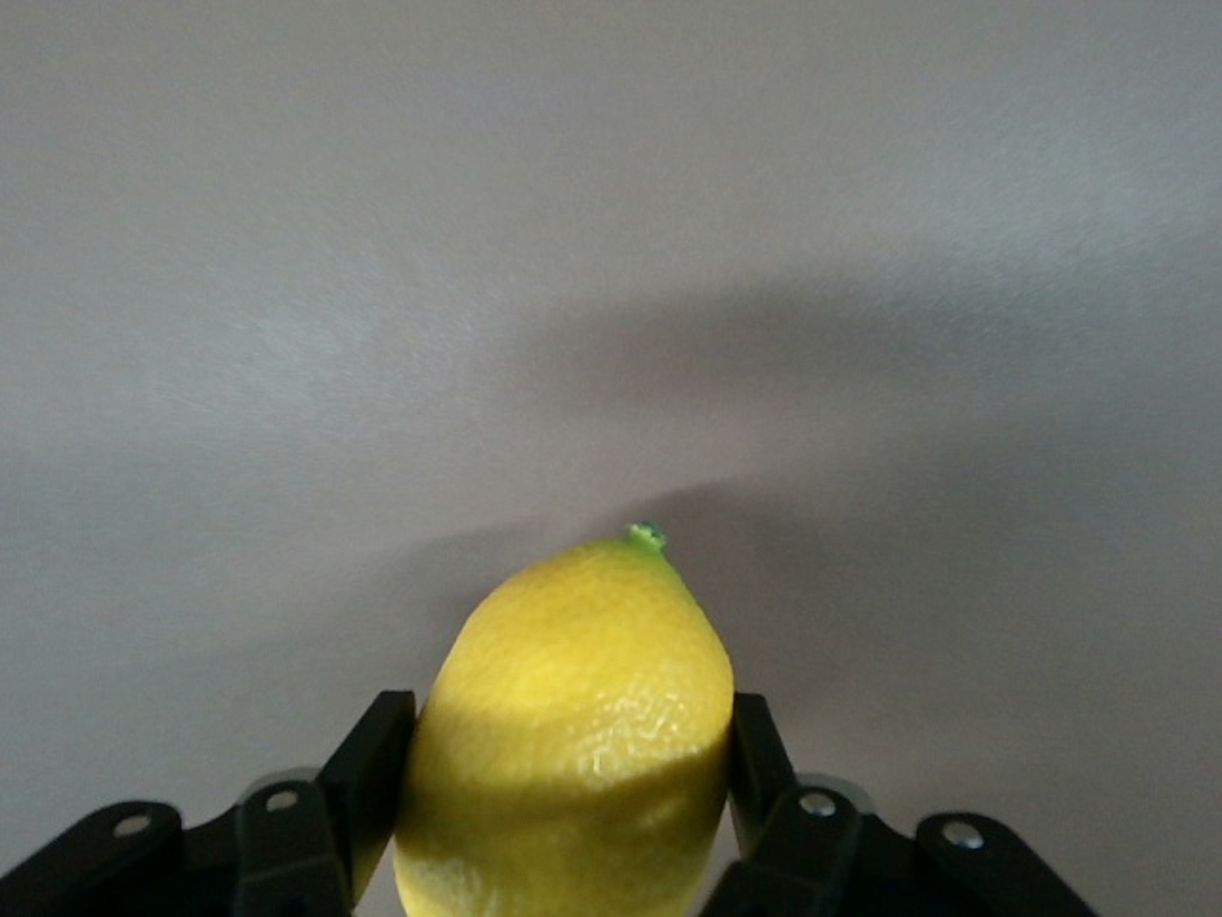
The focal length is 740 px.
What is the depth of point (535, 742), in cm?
11.8
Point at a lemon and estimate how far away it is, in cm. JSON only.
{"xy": [566, 774], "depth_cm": 11.6}
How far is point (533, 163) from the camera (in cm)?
20.1
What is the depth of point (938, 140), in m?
0.202
